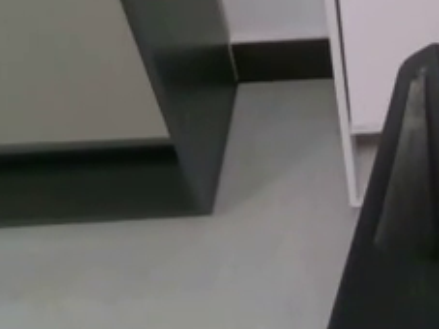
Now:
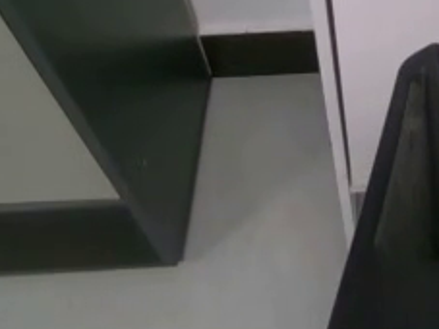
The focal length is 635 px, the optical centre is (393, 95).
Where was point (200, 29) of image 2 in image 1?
[231, 38]
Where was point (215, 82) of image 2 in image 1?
[240, 87]
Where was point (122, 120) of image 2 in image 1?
[176, 75]
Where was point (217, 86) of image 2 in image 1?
[242, 90]
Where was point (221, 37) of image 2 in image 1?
[248, 45]
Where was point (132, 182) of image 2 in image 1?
[180, 126]
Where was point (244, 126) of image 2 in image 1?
[265, 118]
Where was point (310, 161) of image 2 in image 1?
[320, 142]
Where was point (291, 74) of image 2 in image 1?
[304, 80]
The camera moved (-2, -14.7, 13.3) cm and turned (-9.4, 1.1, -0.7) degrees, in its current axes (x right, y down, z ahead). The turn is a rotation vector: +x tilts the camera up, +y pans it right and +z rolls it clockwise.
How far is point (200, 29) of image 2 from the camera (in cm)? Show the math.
Same point in image 1: (231, 38)
Lens distortion: small
Corrected for the turn = (231, 38) rotated by (9.4, -1.1, 0.7) degrees = (214, -72)
Parallax in y = -72 - 29 = -101 px
Pixels from centre = -72 - 95 = -167 px
Depth = (focal length * move down - pixels from centre * move ahead) / parallax = (635 * (-14.7) - (-167) * 13.3) / (-101) = (-9334.5 - (-2221.1)) / (-101) = -7113.4 / (-101) = 70.4 cm
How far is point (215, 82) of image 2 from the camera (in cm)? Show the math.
Same point in image 1: (240, 87)
Lens distortion: small
Corrected for the turn = (240, 87) rotated by (9.4, -1.1, 0.7) degrees = (225, -21)
Parallax in y = -21 - 82 = -103 px
Pixels from centre = -21 - 95 = -116 px
Depth = (focal length * move down - pixels from centre * move ahead) / parallax = (635 * (-14.7) - (-116) * 13.3) / (-103) = (-9334.5 - (-1542.8)) / (-103) = -7791.7 / (-103) = 75.6 cm
